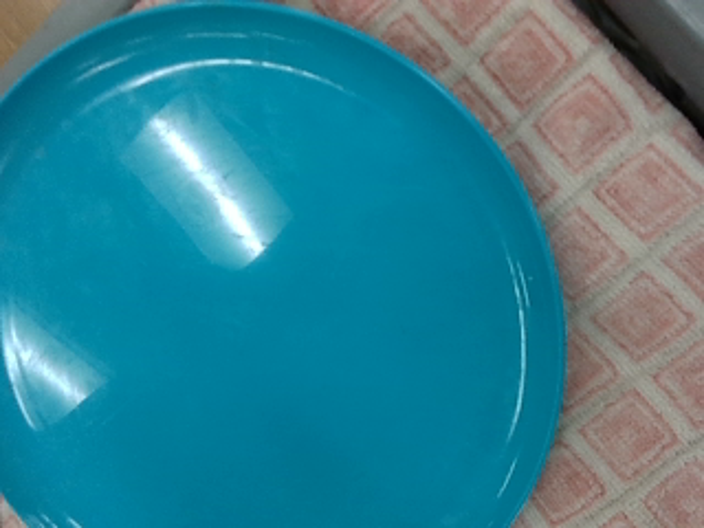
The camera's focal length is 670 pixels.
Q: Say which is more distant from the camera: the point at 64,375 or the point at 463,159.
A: The point at 64,375
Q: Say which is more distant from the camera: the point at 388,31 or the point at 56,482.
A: The point at 56,482
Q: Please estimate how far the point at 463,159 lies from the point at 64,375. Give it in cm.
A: 13.3cm
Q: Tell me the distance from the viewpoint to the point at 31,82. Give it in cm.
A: 17.9cm
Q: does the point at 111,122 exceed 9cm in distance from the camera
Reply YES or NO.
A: YES
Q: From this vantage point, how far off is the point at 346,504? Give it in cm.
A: 18.5cm
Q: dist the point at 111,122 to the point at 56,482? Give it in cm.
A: 11.0cm
